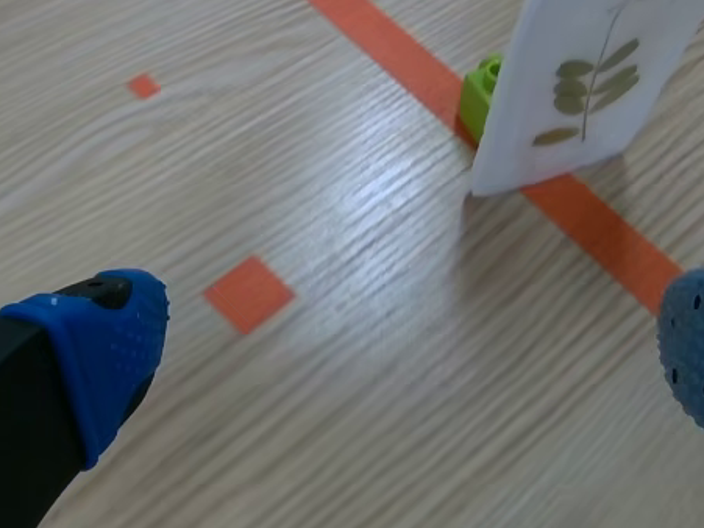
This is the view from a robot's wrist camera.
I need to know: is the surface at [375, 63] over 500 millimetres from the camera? No.
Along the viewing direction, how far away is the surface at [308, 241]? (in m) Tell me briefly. Looking through the camera, the surface at [308, 241] is about 0.189 metres away.
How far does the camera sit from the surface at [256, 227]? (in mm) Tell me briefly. From the lens, the surface at [256, 227] is about 191 millimetres away.
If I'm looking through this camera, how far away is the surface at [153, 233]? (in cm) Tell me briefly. In camera coordinates, the surface at [153, 233] has a depth of 18.9 centimetres.
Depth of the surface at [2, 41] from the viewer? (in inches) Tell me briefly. The camera is separated from the surface at [2, 41] by 8.8 inches.
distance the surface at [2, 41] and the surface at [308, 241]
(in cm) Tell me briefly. The distance from the surface at [2, 41] to the surface at [308, 241] is 13.8 centimetres.
